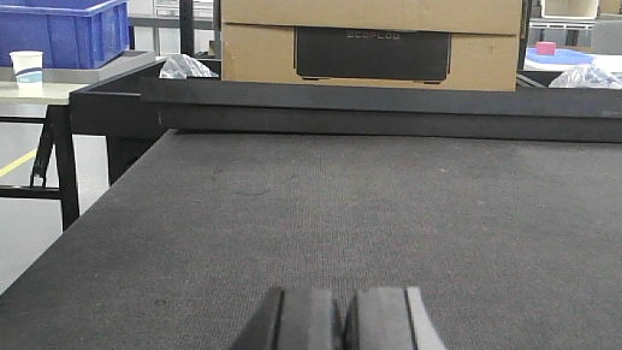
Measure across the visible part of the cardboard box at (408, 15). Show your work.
True size ≈ 43.8 cm
Edge pixels: (221, 7), (519, 20)
Size in the image = √((519 - 221)² + (20 - 7)²) = 298 px
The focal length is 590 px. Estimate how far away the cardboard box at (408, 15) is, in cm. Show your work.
Depth = focal length × true size / size in the image = 590 × 43.8 / 298 = 86.7 cm
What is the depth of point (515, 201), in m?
0.662
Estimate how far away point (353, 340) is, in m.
0.094
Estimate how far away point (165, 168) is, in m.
0.751
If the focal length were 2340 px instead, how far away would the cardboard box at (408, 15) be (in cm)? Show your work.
Depth = focal length × true size / size in the image = 2340 × 43.8 / 298 = 343.9 cm
